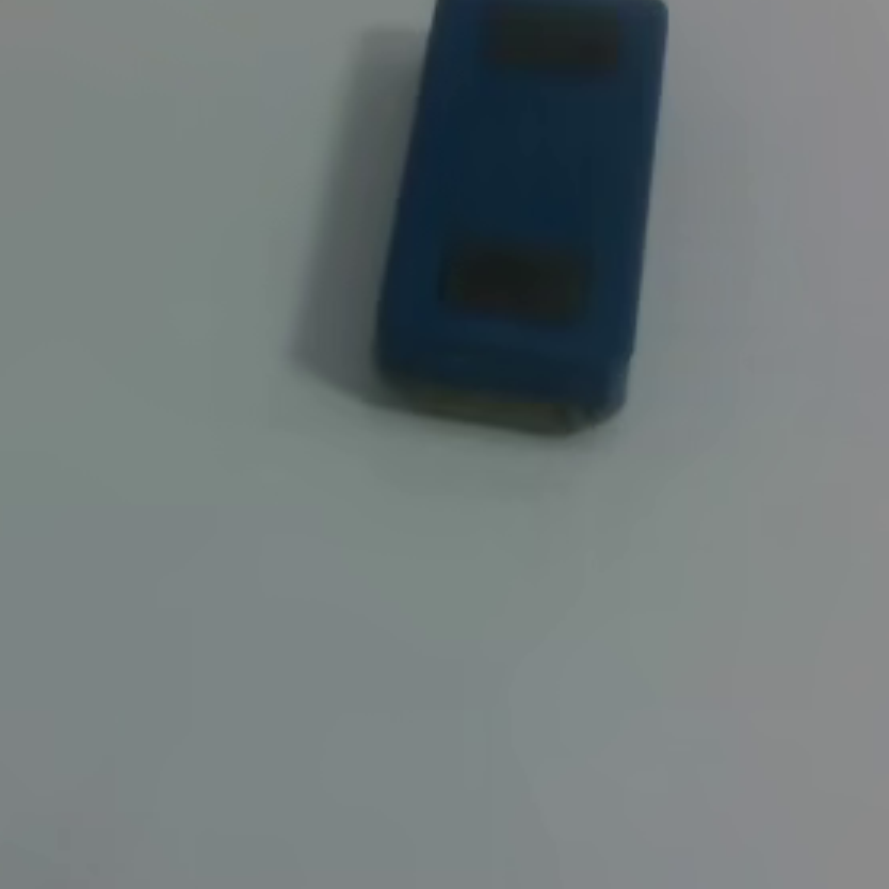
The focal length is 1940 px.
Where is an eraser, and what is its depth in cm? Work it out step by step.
Position in the image: (519, 193)
Edges: (402, 187), (643, 220)
Apparent span = √((643 - 402)² + (220 - 187)²) = 243 px
Actual span ≈ 5.3 cm
Depth = focal length × actual span / apparent span = 1940 × 5.3 / 243 = 42.3 cm
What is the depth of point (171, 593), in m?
0.416
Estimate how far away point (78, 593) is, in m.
0.416
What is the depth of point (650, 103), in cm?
44.1
